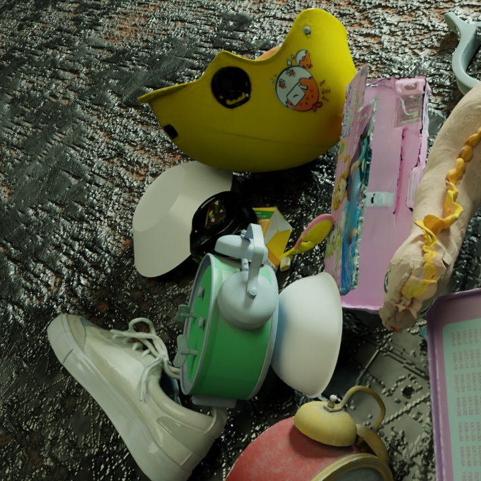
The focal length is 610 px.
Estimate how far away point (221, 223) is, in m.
0.620
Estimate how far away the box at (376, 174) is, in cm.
55.9
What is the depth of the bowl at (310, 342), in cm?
53.4
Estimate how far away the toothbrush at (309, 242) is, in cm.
59.8
